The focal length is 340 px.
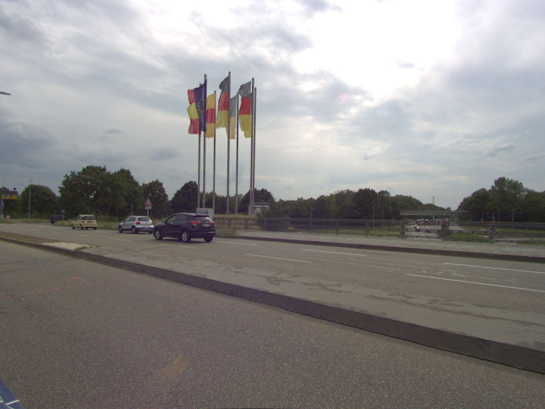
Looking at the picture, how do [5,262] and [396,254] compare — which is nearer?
[5,262]

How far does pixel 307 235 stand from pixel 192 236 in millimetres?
7552

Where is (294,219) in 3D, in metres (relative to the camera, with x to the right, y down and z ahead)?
(1.64, 1.08, 25.51)

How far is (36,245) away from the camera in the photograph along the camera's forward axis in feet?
41.0

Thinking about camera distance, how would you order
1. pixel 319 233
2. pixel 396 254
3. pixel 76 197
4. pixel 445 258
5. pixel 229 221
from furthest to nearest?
pixel 76 197 → pixel 319 233 → pixel 229 221 → pixel 396 254 → pixel 445 258

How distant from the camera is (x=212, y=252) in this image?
11427 mm

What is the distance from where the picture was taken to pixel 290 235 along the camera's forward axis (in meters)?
21.4

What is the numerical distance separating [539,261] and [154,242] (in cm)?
1487

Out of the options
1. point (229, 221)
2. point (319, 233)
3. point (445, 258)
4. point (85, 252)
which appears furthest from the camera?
point (319, 233)

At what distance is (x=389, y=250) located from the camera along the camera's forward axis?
15.5 m

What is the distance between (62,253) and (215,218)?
8001mm

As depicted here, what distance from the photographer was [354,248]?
15.6 m

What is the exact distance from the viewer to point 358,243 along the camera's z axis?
1734 cm

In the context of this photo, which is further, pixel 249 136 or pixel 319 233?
pixel 249 136

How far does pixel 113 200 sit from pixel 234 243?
225 ft

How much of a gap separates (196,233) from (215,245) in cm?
313

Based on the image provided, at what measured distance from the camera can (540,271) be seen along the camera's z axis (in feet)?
31.0

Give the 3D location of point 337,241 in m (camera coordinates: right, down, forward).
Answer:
(3.43, 1.89, 18.15)

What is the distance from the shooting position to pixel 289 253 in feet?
39.2

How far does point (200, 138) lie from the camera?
48610 mm

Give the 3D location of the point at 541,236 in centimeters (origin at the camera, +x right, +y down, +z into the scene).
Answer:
(1243, 144, 1644)

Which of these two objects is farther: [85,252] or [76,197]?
[76,197]

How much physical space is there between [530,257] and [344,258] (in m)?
7.34
